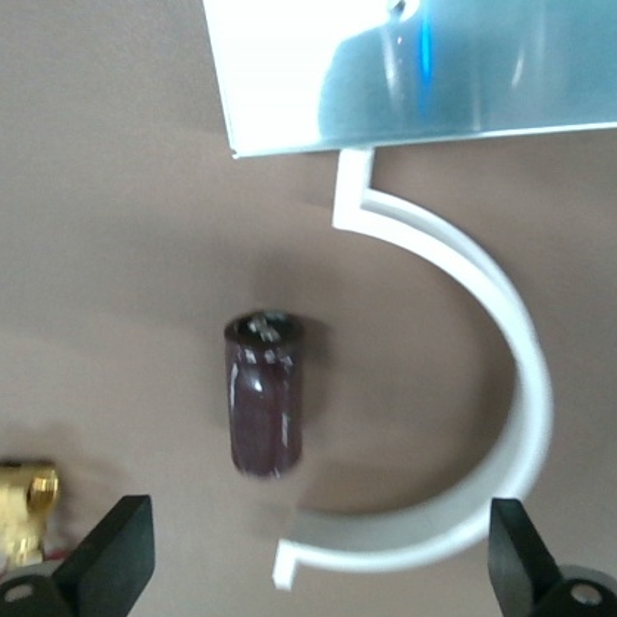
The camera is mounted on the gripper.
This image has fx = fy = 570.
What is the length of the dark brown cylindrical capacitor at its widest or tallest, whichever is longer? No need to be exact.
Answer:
about 7 centimeters
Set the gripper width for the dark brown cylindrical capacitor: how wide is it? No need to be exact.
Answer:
about 3 centimeters
